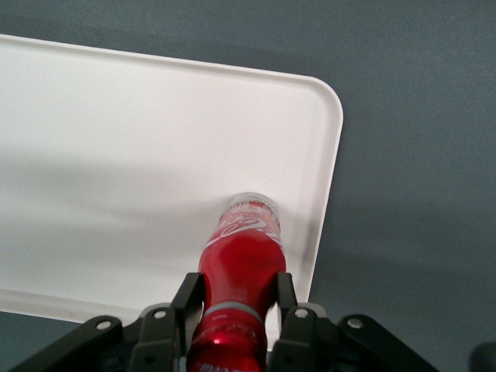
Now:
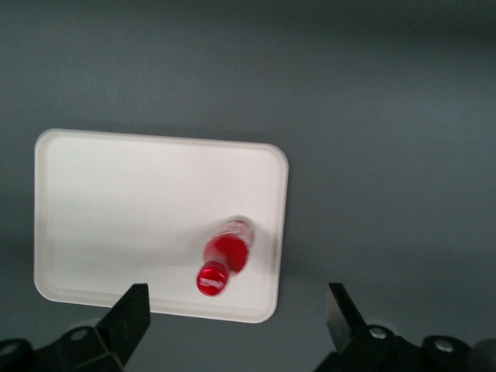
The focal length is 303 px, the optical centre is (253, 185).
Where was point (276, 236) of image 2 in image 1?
[313, 225]
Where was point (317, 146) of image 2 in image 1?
[392, 84]
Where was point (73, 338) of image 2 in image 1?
on the gripper
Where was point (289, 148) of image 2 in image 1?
[345, 84]
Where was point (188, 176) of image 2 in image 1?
[177, 124]
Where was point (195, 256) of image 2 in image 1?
[187, 250]
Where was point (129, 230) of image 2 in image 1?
[84, 206]
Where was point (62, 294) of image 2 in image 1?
out of view
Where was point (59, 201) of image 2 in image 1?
out of view
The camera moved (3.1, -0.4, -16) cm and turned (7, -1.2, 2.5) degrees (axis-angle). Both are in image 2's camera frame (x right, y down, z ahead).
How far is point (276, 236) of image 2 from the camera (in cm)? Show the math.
Match in image 1: (313, 225)
Lens distortion: small
With the camera's turn undone = (313, 225) rotated by (-7, 1.2, -2.5) degrees = (324, 261)
Parallax in x = 324 - 276 = 48 px
Pixels from centre = 324 - 253 = 71 px
Depth = (focal length × move right - pixels from centre × move ahead) / parallax = (303 × 3.1 - 71 × (-16)) / 48 = (939.3 - (-1136)) / 48 = 2075.3 / 48 = 43.2 cm
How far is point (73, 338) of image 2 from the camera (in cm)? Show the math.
Match in image 1: it moves with the camera, so can't triangulate
Estimated depth ≈ 9.6 cm
